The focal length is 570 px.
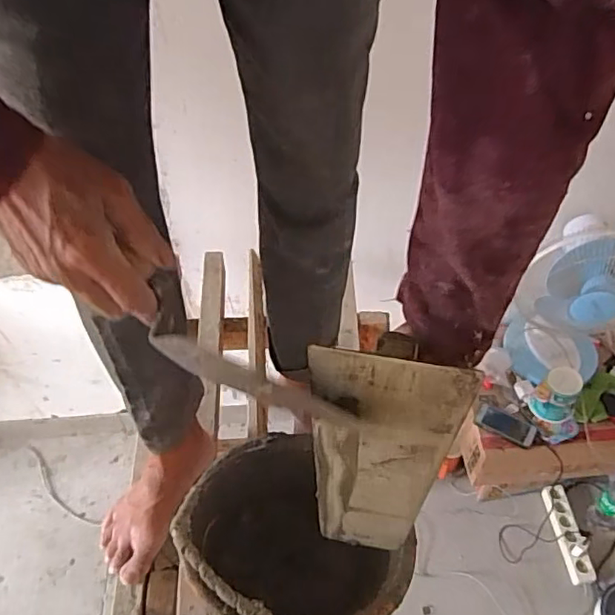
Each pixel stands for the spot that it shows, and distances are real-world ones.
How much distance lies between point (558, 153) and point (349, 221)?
0.356 meters

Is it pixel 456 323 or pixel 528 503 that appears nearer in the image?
pixel 456 323

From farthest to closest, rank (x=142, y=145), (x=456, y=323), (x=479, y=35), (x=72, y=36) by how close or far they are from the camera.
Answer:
(x=142, y=145) → (x=72, y=36) → (x=456, y=323) → (x=479, y=35)

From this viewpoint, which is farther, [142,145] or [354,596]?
[354,596]

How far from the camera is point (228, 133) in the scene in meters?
1.193

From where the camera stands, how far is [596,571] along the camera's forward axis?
1.464 meters

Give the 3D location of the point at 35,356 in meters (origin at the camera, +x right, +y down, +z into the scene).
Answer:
(-0.723, 0.140, 1.542)

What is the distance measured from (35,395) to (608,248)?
1.533 metres

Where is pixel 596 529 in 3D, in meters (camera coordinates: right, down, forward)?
(0.853, 0.656, 1.577)

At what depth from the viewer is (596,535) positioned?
5.168ft

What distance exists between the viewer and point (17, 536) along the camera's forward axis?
155.5 cm

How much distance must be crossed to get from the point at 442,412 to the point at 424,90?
1088mm

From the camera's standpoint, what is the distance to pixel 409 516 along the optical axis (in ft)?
1.671

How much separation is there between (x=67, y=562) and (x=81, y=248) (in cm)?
146.8

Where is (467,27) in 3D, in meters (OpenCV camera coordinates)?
(0.084, -0.143, 0.321)

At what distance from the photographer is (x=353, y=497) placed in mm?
496

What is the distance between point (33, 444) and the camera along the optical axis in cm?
178.2

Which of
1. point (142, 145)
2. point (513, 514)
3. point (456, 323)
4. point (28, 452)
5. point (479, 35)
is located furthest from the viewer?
point (28, 452)

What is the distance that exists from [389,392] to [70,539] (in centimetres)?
150.8

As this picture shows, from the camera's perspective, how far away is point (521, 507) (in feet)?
5.157

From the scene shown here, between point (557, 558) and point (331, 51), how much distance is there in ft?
4.996

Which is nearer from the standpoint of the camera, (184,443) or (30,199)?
(30,199)

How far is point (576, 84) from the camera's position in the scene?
0.997 feet
